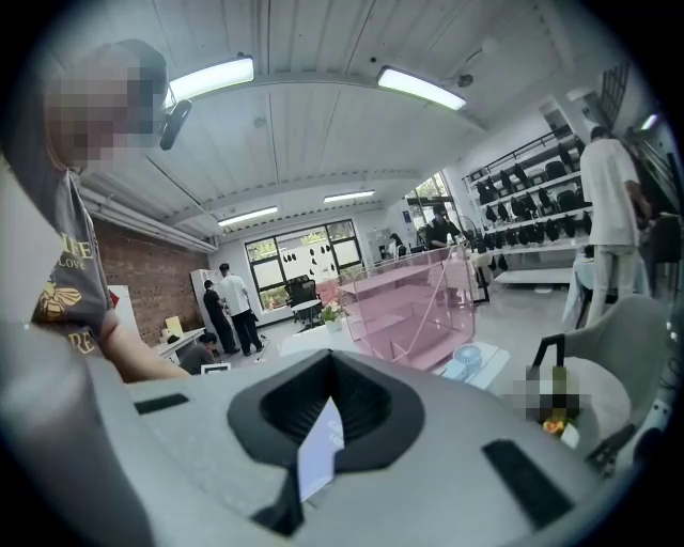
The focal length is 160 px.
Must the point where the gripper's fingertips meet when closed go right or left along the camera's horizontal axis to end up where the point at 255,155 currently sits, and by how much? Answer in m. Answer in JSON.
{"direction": "left", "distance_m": 1.065}

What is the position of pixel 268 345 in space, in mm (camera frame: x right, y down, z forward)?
(-1322, 1456, 2917)

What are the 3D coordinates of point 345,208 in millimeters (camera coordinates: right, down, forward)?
(309, -1909, 4633)

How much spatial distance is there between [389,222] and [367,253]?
1314 millimetres

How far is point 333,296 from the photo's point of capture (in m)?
3.67

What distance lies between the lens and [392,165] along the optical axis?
2927mm

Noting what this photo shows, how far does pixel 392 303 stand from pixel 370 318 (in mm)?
74

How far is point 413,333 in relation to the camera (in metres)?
0.41

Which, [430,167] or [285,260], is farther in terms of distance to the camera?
[285,260]

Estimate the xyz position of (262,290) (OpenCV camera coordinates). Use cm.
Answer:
(-211.8, 51.1, 443.8)

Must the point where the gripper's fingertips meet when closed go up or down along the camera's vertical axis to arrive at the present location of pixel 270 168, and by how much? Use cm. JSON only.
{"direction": "up", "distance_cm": 167.4}

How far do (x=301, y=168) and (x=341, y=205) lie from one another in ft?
7.72

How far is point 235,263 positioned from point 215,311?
75.72 inches

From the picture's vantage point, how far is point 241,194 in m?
2.44

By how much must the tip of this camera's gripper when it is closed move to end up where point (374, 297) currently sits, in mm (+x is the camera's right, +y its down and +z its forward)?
(108, 12, 300)

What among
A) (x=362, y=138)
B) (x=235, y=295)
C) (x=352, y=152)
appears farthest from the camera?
(x=235, y=295)

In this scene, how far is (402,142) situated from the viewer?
7.199ft

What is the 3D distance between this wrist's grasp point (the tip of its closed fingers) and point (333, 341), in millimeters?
627

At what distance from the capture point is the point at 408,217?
506.6 centimetres

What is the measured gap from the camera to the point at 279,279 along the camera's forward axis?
4.56m

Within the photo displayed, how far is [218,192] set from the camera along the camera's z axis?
7.197 feet

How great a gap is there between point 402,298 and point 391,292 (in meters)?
0.04

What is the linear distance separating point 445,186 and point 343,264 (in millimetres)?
5840

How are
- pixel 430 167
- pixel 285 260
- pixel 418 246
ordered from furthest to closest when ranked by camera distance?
pixel 418 246 → pixel 285 260 → pixel 430 167

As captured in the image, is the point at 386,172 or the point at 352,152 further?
the point at 386,172

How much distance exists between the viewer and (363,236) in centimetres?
474.3

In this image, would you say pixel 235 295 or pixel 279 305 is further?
pixel 279 305
